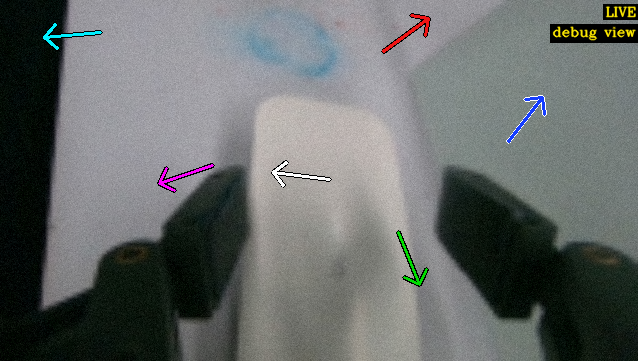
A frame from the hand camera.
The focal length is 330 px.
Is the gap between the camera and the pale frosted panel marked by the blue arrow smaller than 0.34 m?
yep
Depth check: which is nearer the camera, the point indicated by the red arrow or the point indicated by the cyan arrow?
the point indicated by the cyan arrow
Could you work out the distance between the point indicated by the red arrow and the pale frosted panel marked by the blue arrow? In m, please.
0.118 m
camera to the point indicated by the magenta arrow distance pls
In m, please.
0.133 m
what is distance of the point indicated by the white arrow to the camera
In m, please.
0.124 m
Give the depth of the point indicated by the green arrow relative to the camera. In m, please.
0.150 m
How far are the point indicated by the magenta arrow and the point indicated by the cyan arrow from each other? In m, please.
0.085 m
